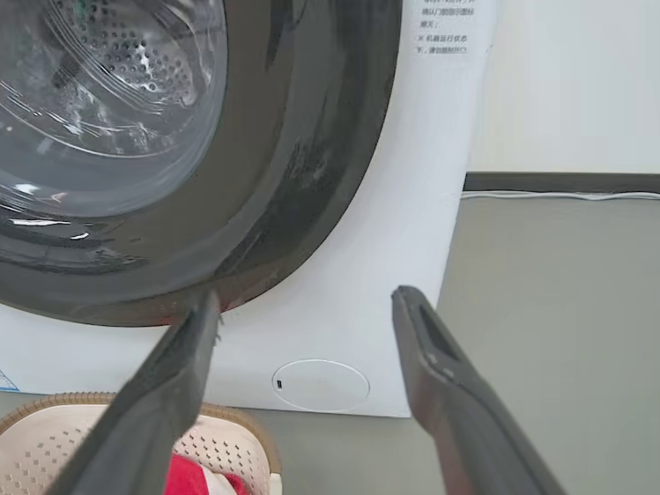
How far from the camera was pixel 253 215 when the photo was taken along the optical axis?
0.320 m

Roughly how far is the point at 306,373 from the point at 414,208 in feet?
0.798

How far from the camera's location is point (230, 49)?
10.01 inches

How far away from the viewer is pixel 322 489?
478 mm

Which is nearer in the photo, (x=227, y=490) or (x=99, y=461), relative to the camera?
(x=99, y=461)

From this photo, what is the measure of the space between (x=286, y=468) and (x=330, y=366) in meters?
0.141

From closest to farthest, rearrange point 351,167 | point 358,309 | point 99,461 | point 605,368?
point 99,461
point 351,167
point 358,309
point 605,368

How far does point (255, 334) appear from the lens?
0.441 m

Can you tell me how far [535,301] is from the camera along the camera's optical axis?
0.681m

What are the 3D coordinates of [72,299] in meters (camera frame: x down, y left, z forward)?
(0.047, 0.230, 0.369)

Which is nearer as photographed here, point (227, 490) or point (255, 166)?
point (255, 166)

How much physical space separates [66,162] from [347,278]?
0.270 m

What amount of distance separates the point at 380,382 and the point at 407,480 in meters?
0.115

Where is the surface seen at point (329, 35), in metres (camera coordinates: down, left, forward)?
(-0.115, 0.001, 0.238)

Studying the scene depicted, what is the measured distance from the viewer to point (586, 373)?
57.8 centimetres

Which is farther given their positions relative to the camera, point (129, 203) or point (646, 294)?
point (646, 294)

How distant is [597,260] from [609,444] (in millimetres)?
340

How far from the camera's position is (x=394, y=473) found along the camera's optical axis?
0.490 metres

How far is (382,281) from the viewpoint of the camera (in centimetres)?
38.6

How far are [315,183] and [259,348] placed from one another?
9.01 inches

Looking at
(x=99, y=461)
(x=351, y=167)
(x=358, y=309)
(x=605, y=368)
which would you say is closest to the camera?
(x=99, y=461)

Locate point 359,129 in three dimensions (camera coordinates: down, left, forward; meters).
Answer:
(-0.073, -0.017, 0.269)

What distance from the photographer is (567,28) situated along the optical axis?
2.552 feet
